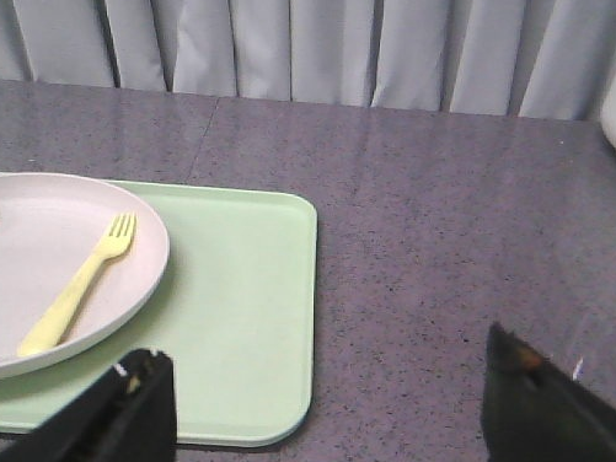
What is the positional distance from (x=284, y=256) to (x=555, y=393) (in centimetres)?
41.2

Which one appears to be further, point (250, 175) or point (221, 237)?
point (250, 175)

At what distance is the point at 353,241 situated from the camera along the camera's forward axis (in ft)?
1.721

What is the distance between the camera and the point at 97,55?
0.748m

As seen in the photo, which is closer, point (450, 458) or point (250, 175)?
point (450, 458)

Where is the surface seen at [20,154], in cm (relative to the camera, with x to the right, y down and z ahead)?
(-28.8, -7.7, 61.2)

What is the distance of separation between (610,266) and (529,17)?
33.6 centimetres

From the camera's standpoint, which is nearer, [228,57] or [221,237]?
[221,237]

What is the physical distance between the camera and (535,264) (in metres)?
0.514

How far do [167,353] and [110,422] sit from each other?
32.6cm

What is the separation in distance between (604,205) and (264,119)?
0.381m

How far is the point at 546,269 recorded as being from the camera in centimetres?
50.8

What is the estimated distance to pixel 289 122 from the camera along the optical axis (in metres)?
0.719

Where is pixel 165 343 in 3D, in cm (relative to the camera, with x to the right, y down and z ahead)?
(-9.6, 7.6, 41.0)

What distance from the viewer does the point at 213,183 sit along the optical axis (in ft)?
1.943

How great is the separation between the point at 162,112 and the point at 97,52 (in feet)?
0.392

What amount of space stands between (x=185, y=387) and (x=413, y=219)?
10.75 inches

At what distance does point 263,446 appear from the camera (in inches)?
13.83

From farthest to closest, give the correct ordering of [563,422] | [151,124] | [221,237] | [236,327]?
[151,124] > [221,237] > [236,327] > [563,422]

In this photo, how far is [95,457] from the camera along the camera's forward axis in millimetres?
82

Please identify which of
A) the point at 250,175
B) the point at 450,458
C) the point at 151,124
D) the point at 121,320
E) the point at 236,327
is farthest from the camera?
the point at 151,124

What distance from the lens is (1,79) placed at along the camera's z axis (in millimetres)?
764

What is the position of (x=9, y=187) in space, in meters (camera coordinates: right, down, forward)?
(-0.248, -0.036, 0.508)
